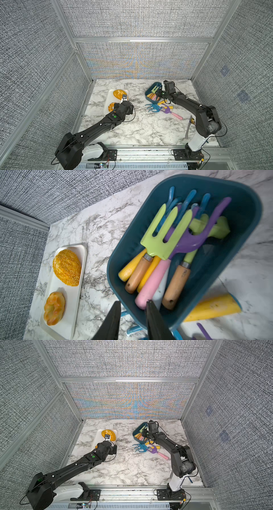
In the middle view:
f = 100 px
Relative to the jaws, the side-to-side position of the box at <243, 206> is one hundred fifty-four millimetres right.
Only counting the approach direction, the box at <243, 206> is forward of the fingertip plane by eighty-five millimetres.
